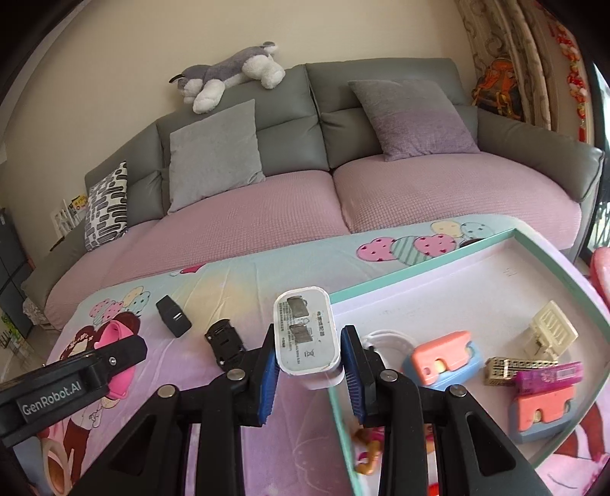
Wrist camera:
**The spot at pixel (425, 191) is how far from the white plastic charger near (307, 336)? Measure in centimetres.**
47 cm

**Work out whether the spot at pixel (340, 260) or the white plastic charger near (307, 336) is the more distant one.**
The spot at pixel (340, 260)

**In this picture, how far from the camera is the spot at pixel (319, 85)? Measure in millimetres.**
795 mm

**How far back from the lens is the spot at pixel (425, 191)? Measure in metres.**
0.44 m

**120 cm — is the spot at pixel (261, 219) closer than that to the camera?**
Yes

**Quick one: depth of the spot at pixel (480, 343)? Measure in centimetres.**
17 cm

